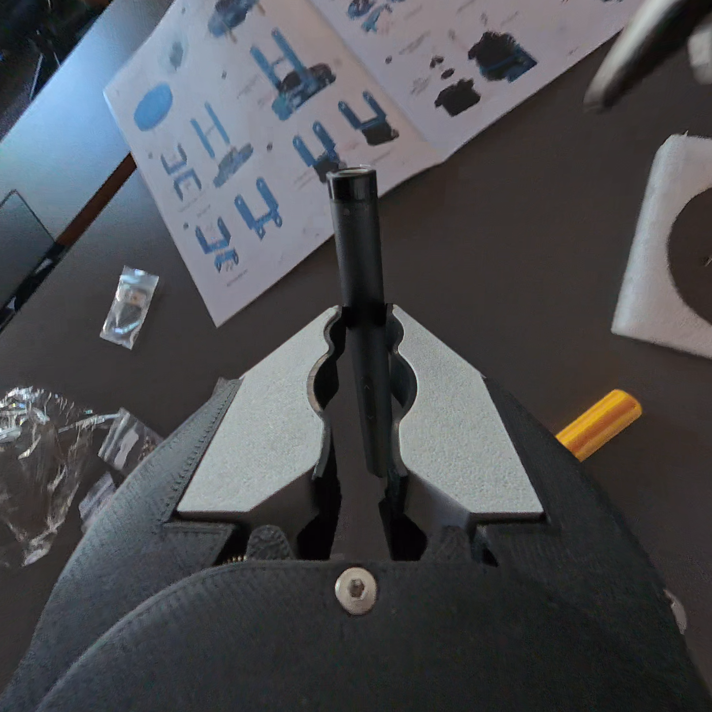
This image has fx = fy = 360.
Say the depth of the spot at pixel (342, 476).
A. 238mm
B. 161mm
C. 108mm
A
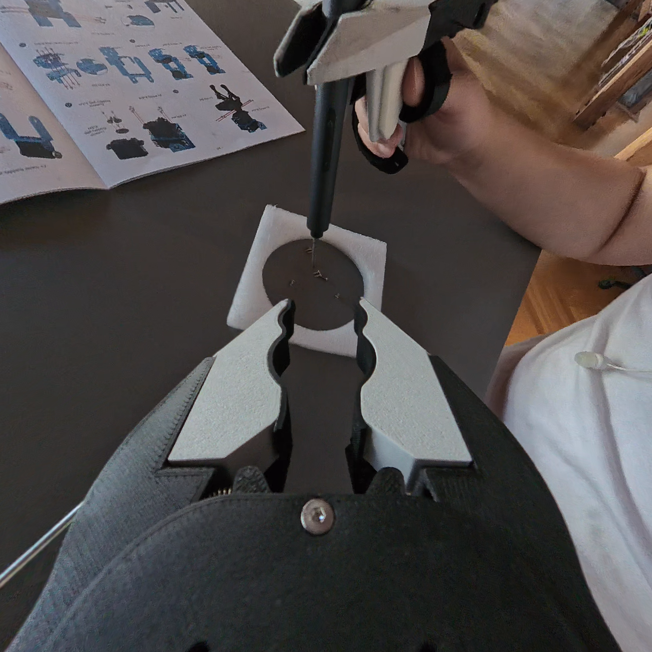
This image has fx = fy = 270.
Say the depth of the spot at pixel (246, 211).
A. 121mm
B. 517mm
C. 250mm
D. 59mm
C
